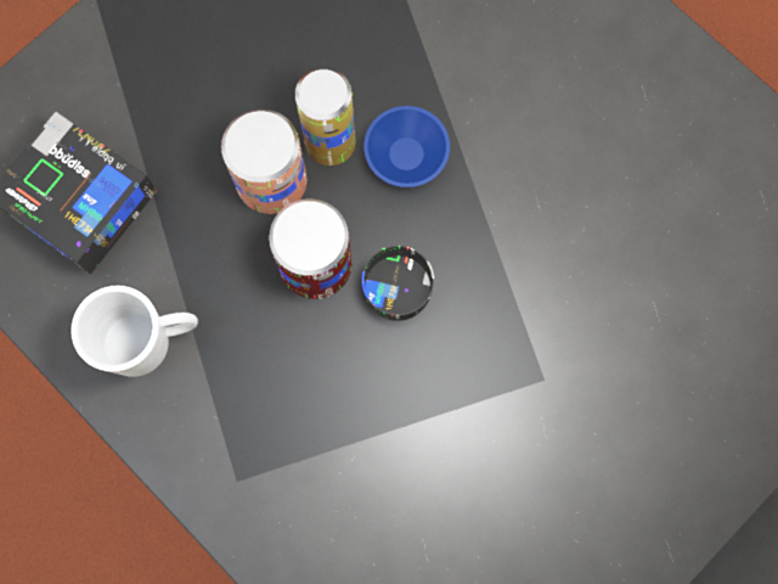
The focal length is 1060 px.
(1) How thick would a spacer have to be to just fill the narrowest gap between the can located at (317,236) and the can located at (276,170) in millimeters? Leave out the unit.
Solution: 28
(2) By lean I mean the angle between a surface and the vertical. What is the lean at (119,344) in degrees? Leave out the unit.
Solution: 90
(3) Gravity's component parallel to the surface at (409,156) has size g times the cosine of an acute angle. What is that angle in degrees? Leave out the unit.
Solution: 90
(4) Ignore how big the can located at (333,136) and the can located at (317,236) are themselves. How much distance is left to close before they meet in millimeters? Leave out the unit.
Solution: 70
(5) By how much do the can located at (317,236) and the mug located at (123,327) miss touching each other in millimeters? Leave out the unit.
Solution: 93
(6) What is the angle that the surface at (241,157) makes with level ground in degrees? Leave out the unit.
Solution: 0
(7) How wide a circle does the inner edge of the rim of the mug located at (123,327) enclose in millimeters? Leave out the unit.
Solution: 72
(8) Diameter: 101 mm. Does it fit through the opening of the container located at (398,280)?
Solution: no
